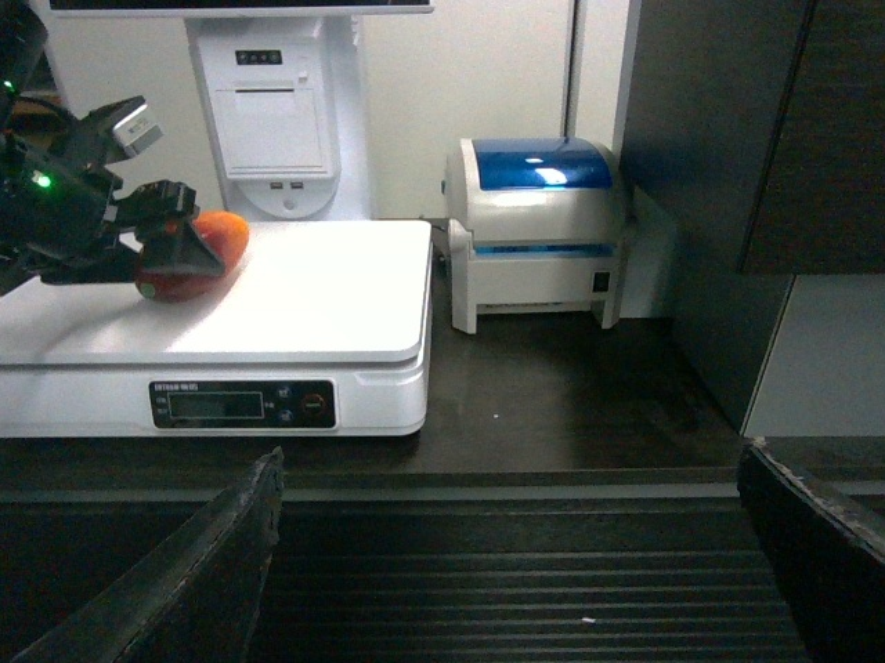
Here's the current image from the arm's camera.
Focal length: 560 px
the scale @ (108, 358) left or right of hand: left
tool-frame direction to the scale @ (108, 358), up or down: down
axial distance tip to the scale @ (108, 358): 241 mm
